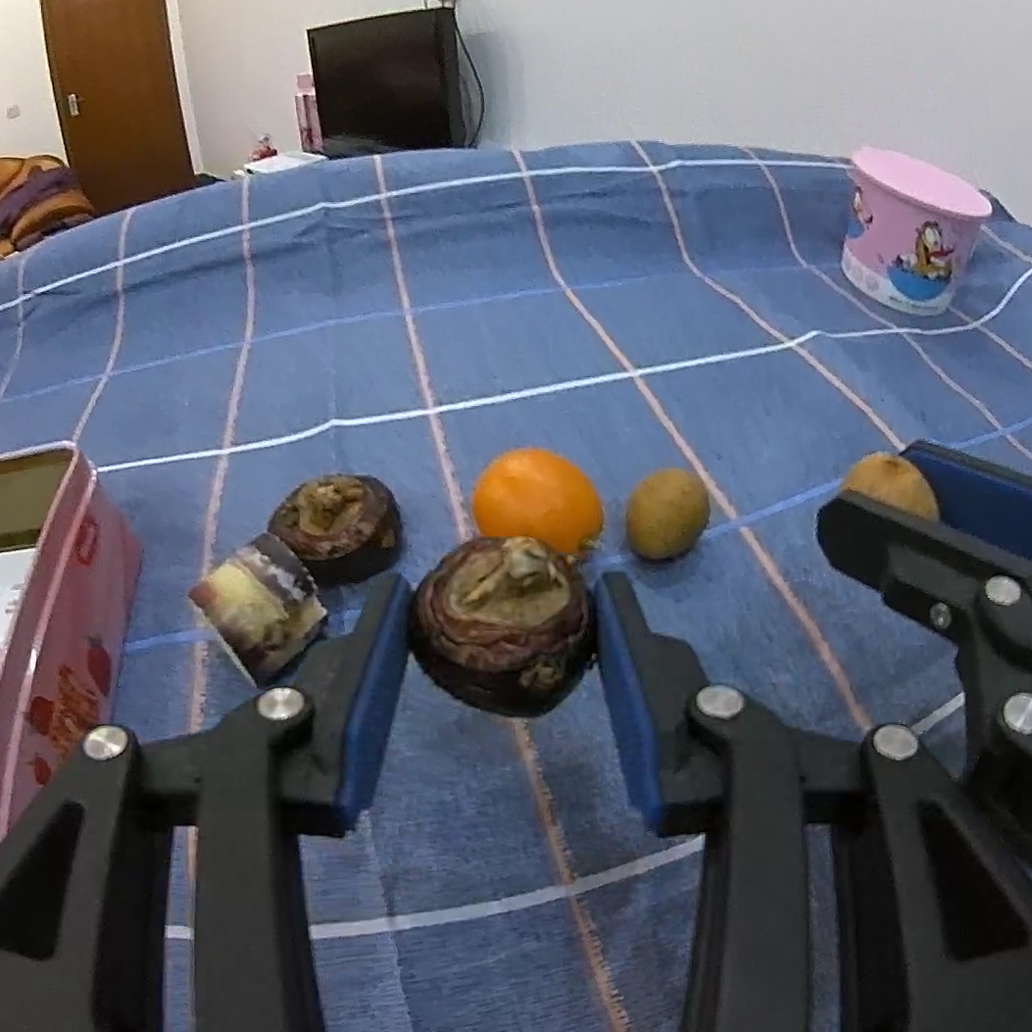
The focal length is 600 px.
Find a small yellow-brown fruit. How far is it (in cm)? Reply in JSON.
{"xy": [666, 509], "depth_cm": 17.2}
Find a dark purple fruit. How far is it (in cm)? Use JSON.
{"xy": [504, 618], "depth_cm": 10.6}
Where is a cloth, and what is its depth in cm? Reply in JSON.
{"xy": [406, 318], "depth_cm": 30.8}
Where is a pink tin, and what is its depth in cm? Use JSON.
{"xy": [917, 217], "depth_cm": 27.3}
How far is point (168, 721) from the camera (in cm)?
13.8
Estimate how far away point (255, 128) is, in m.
2.684
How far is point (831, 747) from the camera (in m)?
0.068
